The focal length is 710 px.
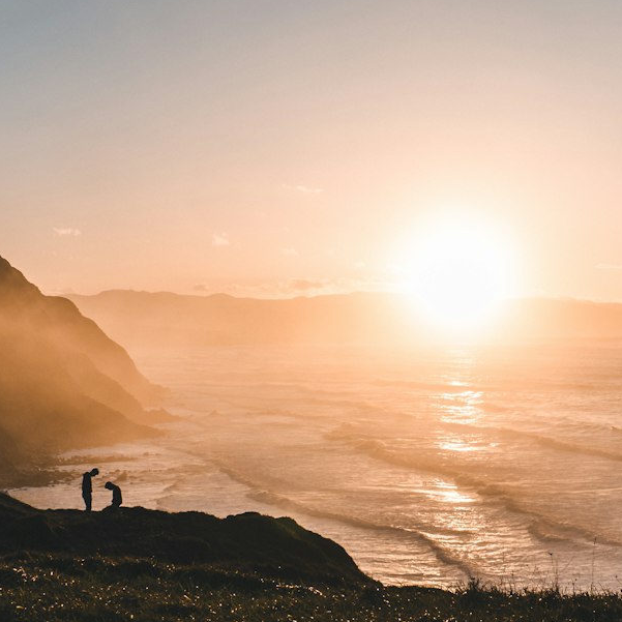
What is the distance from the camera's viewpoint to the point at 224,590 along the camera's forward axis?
13.5m

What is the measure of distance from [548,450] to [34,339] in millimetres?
51272

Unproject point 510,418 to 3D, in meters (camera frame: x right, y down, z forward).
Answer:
(22.09, 12.10, 79.04)

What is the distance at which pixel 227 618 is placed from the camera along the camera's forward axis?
1068 centimetres

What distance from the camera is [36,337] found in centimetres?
7386

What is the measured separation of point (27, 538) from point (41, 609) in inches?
332

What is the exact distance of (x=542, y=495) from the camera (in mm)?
44080

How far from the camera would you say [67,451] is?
186 ft

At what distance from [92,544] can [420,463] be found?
39241mm

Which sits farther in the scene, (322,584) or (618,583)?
(618,583)

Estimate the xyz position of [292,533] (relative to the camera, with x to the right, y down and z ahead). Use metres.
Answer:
(-0.65, 7.66, 23.84)

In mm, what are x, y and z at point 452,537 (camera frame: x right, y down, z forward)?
(7145, 11509, 35443)

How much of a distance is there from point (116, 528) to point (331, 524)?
63.1 ft

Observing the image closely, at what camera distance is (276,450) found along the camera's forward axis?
60138 millimetres

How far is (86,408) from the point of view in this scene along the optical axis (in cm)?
6562

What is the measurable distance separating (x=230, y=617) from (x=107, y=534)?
10460 mm

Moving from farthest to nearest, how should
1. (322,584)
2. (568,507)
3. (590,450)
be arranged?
(590,450) → (568,507) → (322,584)

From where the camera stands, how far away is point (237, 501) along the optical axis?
42111mm

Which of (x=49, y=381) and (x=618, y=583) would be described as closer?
(x=618, y=583)

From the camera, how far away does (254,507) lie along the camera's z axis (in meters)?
40.8

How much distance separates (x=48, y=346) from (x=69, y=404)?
1126 centimetres

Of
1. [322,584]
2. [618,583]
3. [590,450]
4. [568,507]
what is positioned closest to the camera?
[322,584]

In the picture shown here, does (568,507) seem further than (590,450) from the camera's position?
No
